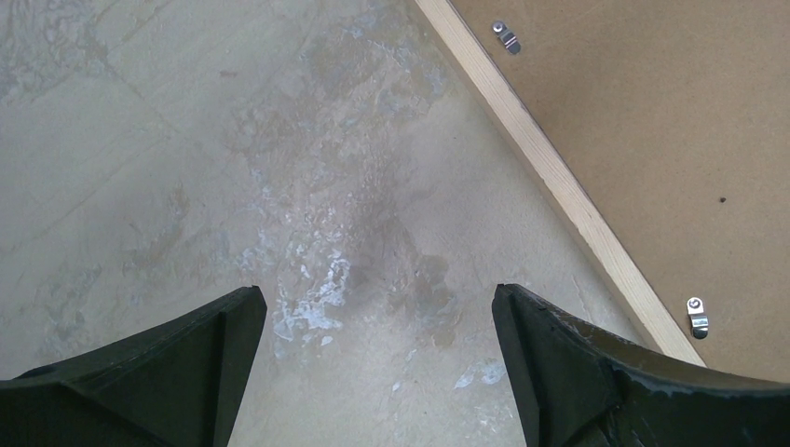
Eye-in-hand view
from the fingertips, is the small metal clip at (695,307) under 50 cm away
Options: Yes | No
Answer: Yes
